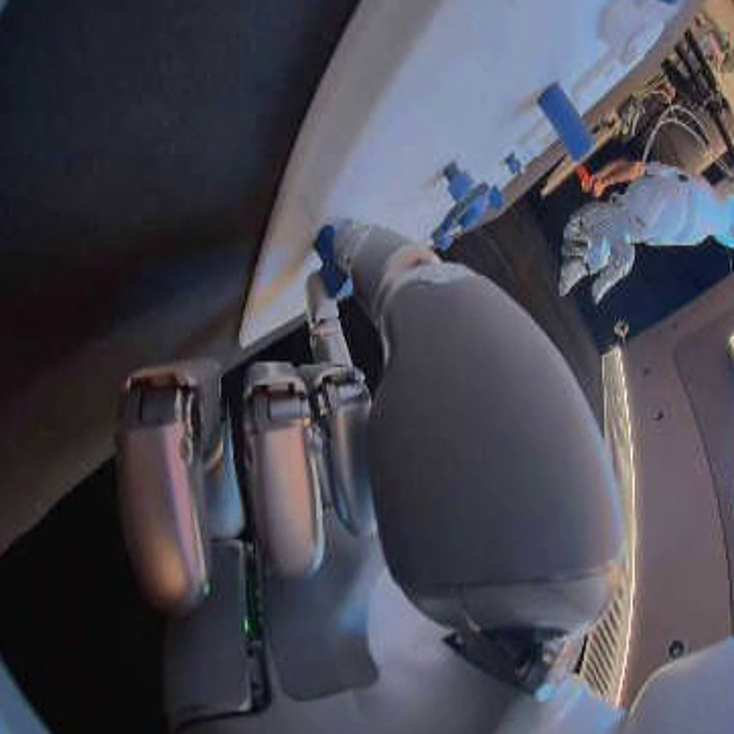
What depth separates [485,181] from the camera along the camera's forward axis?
0.24 meters

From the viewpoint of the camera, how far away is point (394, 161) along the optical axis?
8.7 cm

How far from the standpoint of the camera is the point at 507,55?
0.06m

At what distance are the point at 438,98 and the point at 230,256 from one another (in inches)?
3.65

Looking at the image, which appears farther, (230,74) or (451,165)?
(451,165)

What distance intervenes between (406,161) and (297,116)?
0.144ft

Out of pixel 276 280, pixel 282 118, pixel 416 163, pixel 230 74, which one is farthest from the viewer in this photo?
pixel 276 280

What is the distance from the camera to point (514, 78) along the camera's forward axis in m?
0.07

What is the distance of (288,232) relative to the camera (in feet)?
0.35

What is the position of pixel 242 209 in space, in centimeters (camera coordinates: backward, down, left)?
(-8.7, -4.4, 4.6)

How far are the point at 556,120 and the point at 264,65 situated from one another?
0.15 metres

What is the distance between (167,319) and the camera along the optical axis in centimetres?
10.4

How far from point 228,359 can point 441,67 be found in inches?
8.08

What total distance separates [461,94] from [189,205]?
0.09 metres

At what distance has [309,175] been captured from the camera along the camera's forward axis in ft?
0.26

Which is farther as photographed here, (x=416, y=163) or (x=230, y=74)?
(x=416, y=163)

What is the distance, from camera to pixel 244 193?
8.1cm

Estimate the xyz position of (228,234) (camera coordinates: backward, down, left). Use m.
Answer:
(-0.092, -0.039, 0.054)

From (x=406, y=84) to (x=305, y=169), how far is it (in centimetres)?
3.9

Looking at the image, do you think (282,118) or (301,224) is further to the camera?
(301,224)

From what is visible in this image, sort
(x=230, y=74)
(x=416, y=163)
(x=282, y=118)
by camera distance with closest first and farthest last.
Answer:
(x=230, y=74)
(x=282, y=118)
(x=416, y=163)

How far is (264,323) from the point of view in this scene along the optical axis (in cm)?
17.7

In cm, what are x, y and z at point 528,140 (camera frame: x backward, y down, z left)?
(-18.5, -16.3, -14.4)
